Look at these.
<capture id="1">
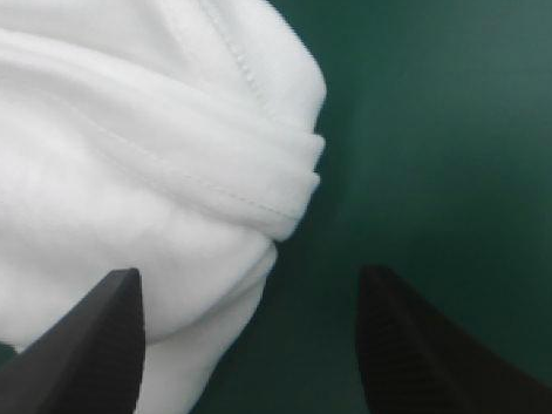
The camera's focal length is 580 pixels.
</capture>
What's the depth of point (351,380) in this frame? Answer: 16.5 cm
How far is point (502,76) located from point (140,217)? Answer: 9.4 cm
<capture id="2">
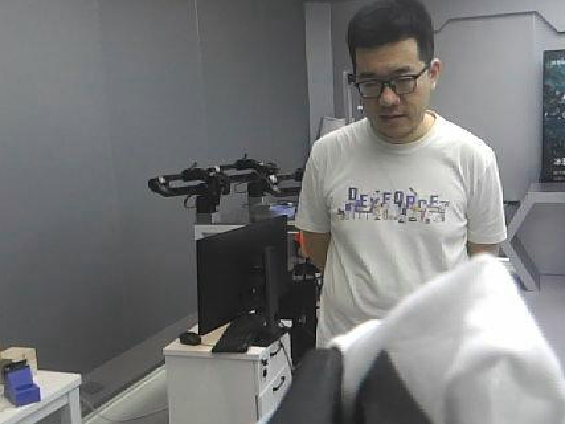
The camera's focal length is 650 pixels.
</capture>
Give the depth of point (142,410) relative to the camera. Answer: 323.7 cm
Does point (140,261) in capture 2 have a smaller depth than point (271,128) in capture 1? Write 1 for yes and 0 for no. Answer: 0
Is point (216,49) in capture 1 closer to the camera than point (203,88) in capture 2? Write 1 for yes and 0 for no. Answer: 1
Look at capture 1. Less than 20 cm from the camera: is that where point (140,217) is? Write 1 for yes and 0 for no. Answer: 1
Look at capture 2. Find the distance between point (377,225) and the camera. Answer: 150.4 cm
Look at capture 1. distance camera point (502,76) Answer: 14.5 cm
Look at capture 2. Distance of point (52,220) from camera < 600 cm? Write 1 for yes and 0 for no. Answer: 1
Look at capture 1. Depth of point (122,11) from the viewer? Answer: 12.7 cm
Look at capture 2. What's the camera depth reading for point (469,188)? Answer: 147.7 cm
